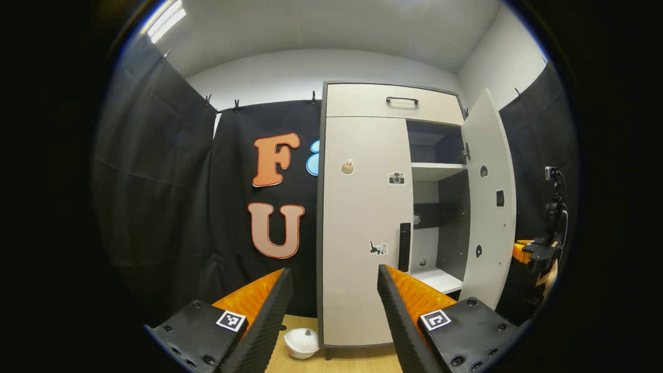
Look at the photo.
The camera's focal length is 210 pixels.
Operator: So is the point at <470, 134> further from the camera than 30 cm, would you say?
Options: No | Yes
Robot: Yes
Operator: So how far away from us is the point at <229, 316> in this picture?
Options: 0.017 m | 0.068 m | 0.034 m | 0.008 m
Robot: 0.068 m
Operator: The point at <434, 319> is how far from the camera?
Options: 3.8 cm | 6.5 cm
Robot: 6.5 cm
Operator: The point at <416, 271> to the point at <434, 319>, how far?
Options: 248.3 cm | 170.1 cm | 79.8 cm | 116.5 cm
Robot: 79.8 cm
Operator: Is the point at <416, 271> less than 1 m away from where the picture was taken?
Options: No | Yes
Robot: Yes
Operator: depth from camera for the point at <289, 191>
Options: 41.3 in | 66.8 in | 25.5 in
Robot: 41.3 in
